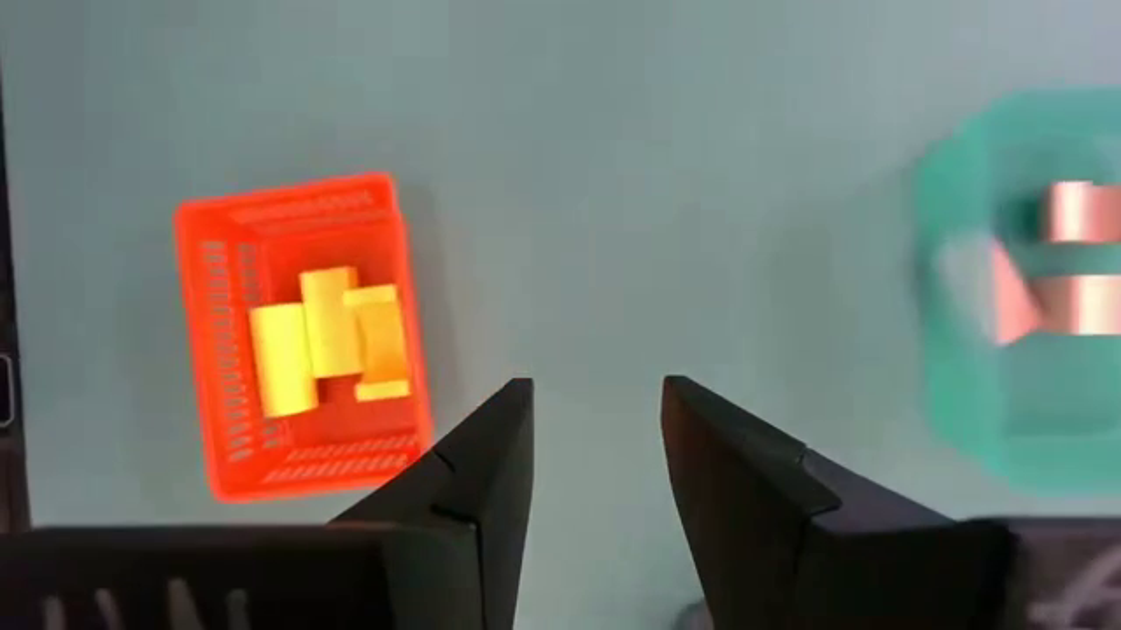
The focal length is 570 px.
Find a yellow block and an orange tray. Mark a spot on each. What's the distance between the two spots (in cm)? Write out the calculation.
Yellow block: at (286, 382), depth ≈ 30.6 cm
Orange tray: at (267, 235), depth ≈ 32.4 cm
Offset across the image ≈ 8.4 cm
Depth offset = 32.4 − 30.6 = 1.8 cm
Straight-line distance = √(offset across the image² + depth offset²) = √(8.4² + 1.8²) = 8.6 cm
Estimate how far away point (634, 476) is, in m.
0.329
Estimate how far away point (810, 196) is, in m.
0.325
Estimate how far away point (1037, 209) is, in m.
0.318
